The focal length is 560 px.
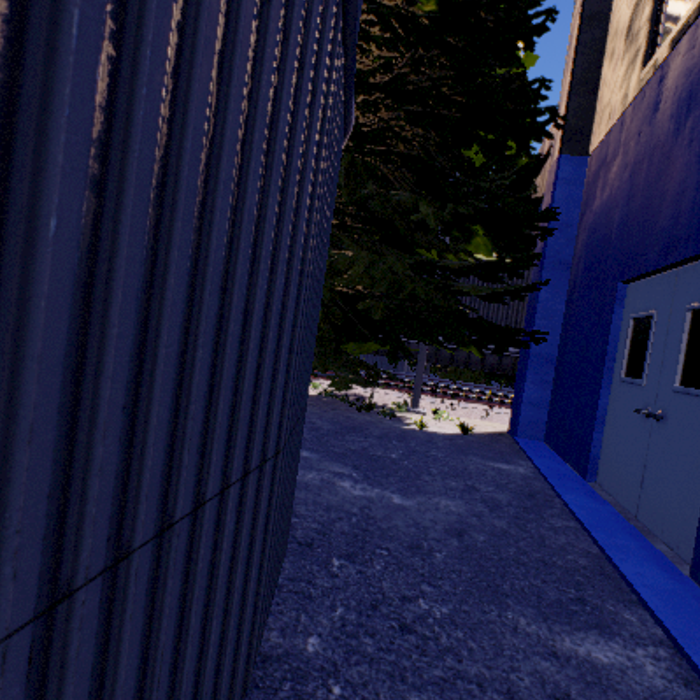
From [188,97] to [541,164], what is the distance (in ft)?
85.1

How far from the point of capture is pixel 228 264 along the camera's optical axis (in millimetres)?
1401

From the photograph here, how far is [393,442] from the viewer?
8.17 m

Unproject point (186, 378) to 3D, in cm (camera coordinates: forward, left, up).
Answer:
(125, 37, -6)

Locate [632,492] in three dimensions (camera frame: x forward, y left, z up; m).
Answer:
(5.94, -2.86, -1.46)

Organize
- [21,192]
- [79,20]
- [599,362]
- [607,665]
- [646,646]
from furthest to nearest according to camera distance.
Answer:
1. [599,362]
2. [646,646]
3. [607,665]
4. [79,20]
5. [21,192]

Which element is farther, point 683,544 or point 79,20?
point 683,544

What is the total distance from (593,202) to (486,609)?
299 inches

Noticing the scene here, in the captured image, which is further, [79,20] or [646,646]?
[646,646]

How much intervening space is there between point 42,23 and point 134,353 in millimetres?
526

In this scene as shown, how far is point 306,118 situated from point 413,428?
325 inches

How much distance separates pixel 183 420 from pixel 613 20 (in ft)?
37.0

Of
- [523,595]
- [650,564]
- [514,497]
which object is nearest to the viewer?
[523,595]

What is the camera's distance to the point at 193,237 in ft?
3.89

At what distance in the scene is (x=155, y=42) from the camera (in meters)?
0.94

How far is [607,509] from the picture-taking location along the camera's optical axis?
5.97 meters

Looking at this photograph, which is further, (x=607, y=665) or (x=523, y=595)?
(x=523, y=595)

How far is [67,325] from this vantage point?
809 mm

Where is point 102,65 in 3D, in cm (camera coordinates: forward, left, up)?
(81, 37, 42)

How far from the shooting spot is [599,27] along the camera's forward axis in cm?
1004

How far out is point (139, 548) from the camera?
1133 millimetres

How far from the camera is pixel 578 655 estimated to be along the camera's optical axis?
9.70 feet

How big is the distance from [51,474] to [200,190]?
2.16 ft
